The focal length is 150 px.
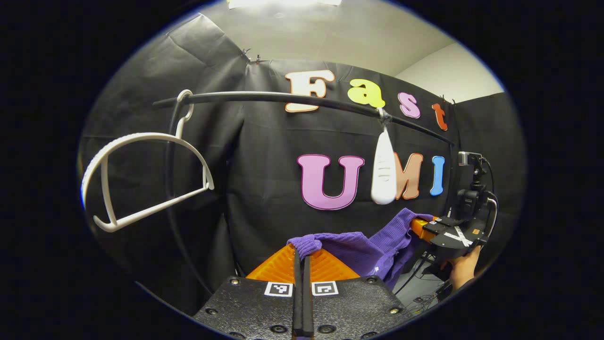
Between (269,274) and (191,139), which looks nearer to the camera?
(269,274)

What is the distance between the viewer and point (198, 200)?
1.423 feet

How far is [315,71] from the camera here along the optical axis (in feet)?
2.189

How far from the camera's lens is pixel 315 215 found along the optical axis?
662mm

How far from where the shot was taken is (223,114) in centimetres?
52.8

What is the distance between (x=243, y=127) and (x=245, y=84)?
319mm

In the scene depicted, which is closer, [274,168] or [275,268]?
[275,268]

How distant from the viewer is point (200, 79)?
347 millimetres

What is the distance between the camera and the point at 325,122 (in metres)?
0.675

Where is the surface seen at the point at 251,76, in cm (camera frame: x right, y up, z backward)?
(-28.9, 62.9, -67.3)

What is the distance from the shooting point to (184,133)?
348 millimetres

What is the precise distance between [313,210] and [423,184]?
2.128ft

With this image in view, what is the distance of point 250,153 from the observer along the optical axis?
0.653 metres

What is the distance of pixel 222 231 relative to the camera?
0.599 m

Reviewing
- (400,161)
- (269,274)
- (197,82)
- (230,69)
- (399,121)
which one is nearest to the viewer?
(269,274)

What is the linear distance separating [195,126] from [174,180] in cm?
21.2

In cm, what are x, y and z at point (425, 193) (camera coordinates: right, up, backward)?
(70.6, -13.8, -62.8)

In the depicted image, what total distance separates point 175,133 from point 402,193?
897mm

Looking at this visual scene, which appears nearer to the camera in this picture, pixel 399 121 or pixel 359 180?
pixel 399 121

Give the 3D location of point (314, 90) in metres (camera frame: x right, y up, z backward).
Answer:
(0.071, 0.478, -0.668)

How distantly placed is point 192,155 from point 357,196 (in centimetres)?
70.9

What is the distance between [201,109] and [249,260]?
0.815 meters

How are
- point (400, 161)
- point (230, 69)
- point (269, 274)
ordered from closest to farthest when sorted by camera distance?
point (269, 274) → point (230, 69) → point (400, 161)
